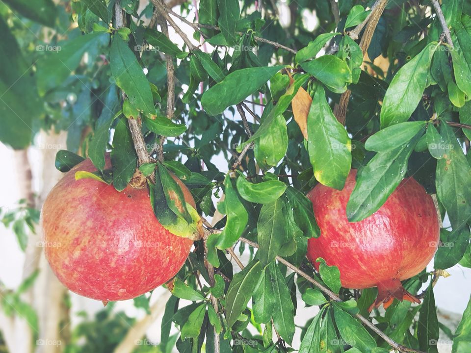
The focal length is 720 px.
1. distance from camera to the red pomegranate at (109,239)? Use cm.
41.8 cm
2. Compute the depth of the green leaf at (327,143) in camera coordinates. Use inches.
16.1 in
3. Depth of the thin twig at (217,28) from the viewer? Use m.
0.477 m
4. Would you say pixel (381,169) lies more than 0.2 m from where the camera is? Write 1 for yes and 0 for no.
1
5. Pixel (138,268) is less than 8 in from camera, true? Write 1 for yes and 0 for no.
0
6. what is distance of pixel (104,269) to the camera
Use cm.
42.1 cm
